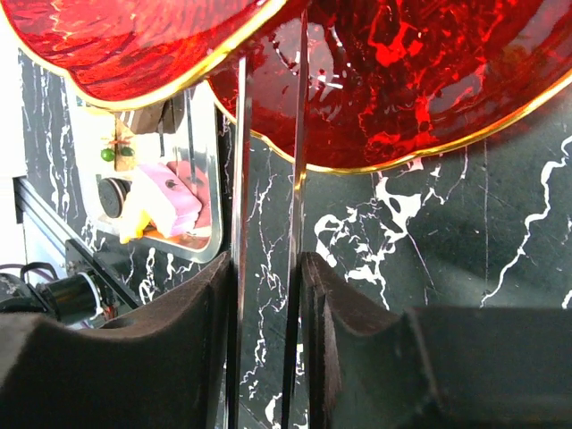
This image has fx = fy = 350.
Tell me the distance from the camera to the spot at pixel (484, 234). A rough figure will do. Say it as you would aloud.
one hundred seventy-four millimetres
Compute the depth of the spot at pixel (148, 192) in camera coordinates. A rough figure will do. Say it as you would aloud.
three hundred six millimetres
If you stretched a string from the spot at pixel (250, 301) straight to the spot at pixel (79, 135), how long would it be? A rough figure will do. Say it as you would aloud.
two hundred sixty millimetres
Which is at a greater distance from the camera, the spot at pixel (250, 301) or the spot at pixel (287, 98)?
the spot at pixel (250, 301)
